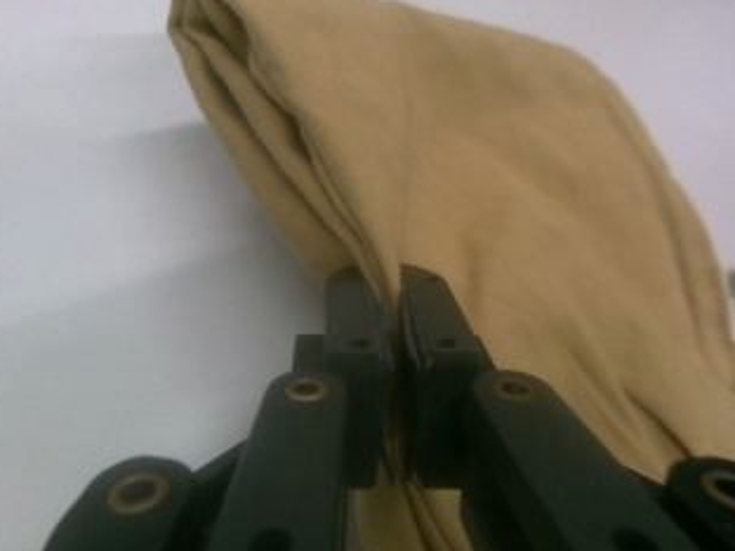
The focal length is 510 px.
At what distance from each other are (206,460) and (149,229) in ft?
0.194

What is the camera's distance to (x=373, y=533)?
8.1cm

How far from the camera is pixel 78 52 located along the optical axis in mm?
142

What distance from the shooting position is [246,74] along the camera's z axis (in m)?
0.101

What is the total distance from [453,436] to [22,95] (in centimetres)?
13.7

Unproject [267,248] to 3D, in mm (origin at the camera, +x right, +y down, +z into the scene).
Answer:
(-28, -7, 139)

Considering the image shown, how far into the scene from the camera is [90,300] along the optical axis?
11.3 centimetres

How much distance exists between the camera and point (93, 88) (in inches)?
5.46

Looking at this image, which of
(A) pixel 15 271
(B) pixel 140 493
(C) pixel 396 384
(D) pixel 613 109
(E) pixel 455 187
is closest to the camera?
(B) pixel 140 493

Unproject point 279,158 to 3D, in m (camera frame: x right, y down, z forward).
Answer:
(-0.017, -0.023, 0.098)

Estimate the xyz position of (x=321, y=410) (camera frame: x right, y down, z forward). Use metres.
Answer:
(-0.006, 0.018, 0.066)

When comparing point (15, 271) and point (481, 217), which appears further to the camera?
point (481, 217)

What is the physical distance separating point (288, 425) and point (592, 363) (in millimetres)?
104

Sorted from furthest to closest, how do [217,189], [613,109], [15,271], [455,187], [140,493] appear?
[613,109] > [455,187] > [217,189] > [15,271] > [140,493]

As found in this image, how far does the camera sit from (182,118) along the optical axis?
147 millimetres

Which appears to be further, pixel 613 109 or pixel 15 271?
pixel 613 109

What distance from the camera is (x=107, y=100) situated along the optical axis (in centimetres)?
13.9

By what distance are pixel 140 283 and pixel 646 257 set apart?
0.515ft

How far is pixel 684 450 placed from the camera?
0.468 feet

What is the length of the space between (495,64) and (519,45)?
15 millimetres

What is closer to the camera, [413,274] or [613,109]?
[413,274]

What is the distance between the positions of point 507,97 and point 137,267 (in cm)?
13.6

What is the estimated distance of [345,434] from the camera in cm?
6.3
